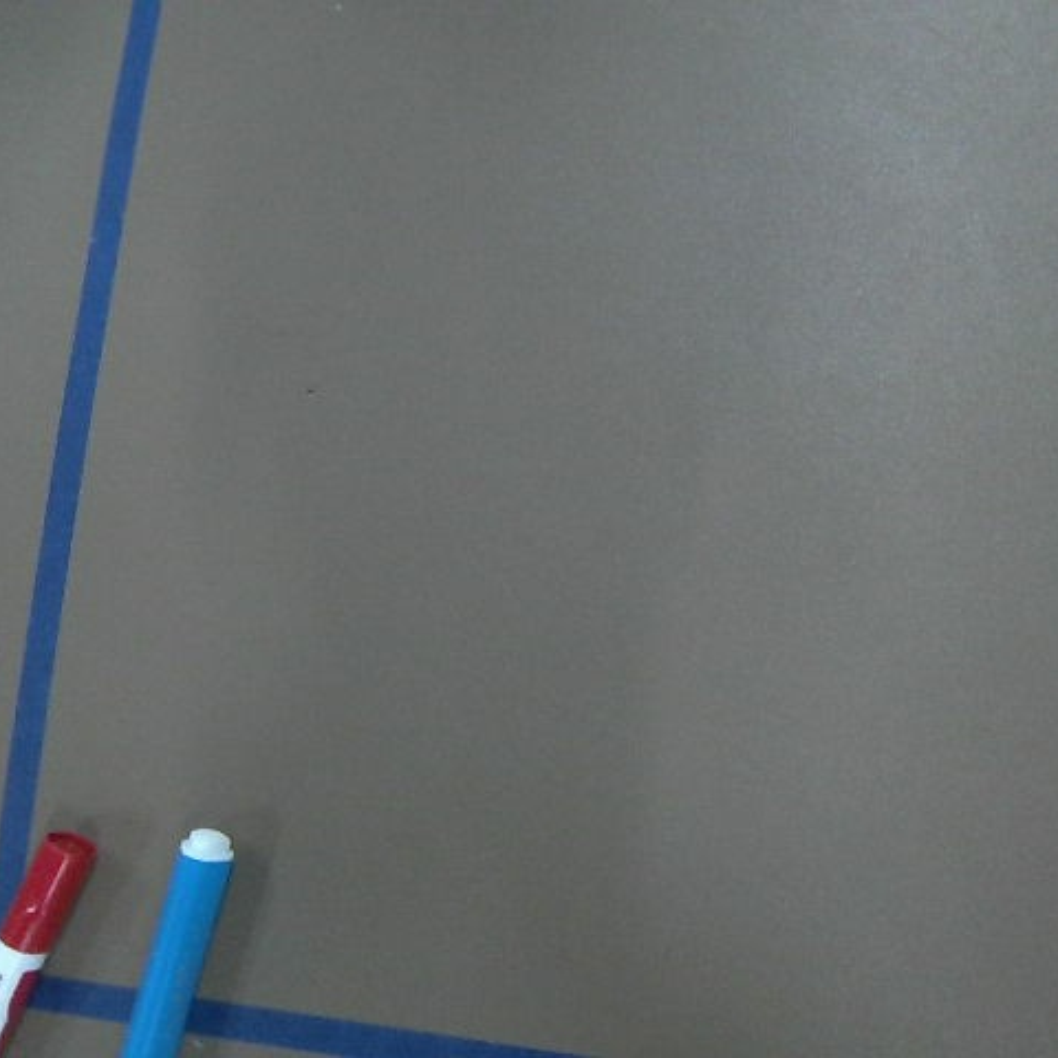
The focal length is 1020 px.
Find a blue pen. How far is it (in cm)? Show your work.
Pixel: (206, 854)
Opposite edges: (155, 939), (206, 954)
Span in pixels = sqrt((206 - 155)^2 + (954 - 939)^2) = 53 px
Physical span ≈ 1.5 cm
Distance from the camera = focal length * physical span / span in pixels = 1020 * 1.5 / 53 = 28.9 cm
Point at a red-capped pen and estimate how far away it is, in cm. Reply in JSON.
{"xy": [58, 871], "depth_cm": 29.0}
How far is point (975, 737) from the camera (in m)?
0.285
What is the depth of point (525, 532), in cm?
30.3
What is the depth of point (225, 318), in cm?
32.0
